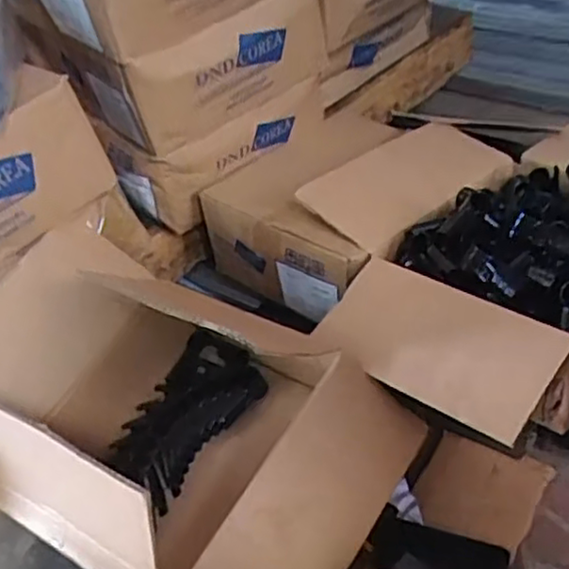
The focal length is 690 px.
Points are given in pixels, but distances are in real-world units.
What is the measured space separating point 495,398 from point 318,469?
0.19m

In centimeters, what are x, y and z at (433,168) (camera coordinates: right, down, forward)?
(21.5, -16.1, 96.4)

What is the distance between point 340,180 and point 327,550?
1.581 feet

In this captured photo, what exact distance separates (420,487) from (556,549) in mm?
170

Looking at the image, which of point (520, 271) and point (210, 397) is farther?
point (210, 397)

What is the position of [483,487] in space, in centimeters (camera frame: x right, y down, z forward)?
(24.7, 25.0, 80.6)

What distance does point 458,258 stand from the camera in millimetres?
773

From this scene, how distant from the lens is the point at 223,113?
1007 millimetres

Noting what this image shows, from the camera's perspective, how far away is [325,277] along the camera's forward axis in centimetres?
87.6

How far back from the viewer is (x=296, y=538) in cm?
65.9

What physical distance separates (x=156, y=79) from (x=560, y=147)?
22.88 inches

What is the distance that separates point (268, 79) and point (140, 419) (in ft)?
1.67

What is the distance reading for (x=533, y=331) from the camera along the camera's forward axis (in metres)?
0.69

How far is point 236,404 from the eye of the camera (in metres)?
0.87

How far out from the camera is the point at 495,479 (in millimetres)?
812

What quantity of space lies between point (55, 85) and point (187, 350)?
14.38 inches

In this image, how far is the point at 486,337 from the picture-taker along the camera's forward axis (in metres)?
0.70

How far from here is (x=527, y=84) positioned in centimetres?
163.5

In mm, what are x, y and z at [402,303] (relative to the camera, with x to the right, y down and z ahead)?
(135, 24, 758)
